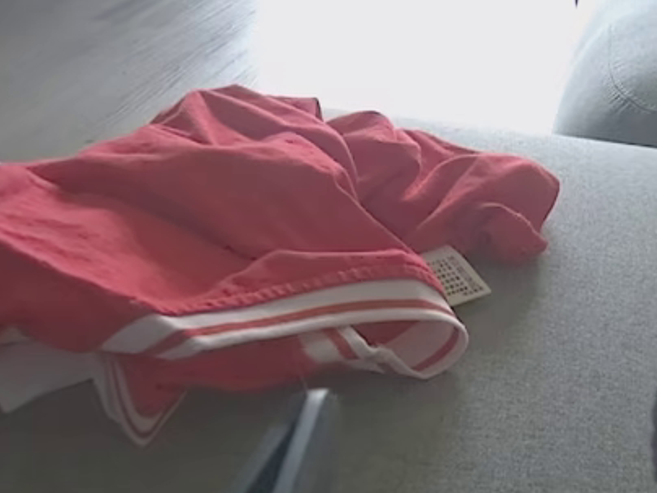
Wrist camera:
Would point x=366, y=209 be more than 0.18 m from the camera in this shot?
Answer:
Yes.
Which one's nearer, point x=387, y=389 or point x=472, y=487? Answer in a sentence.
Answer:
For point x=387, y=389 versus point x=472, y=487, closer to the camera is point x=472, y=487.
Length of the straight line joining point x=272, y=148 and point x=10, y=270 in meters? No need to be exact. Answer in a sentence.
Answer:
The straight-line distance between point x=272, y=148 and point x=10, y=270 is 0.10 m.
